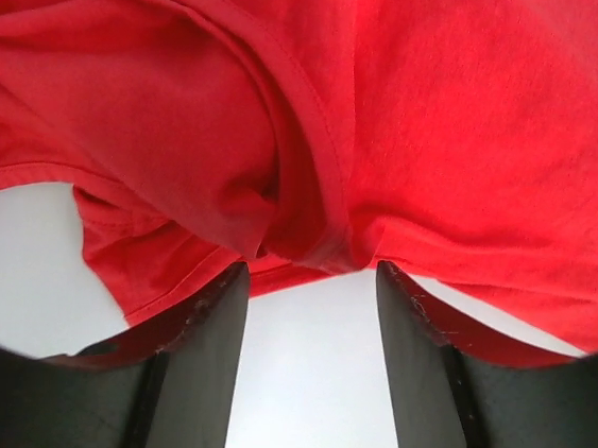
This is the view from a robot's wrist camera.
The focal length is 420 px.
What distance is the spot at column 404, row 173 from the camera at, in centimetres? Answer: 17 centimetres
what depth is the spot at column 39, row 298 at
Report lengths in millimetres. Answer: 179 millimetres
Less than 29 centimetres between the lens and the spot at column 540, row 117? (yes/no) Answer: Yes
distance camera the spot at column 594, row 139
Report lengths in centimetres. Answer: 17 centimetres
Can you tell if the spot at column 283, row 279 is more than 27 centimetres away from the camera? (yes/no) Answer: No
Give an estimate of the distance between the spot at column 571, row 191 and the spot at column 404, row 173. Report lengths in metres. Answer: 0.07 metres
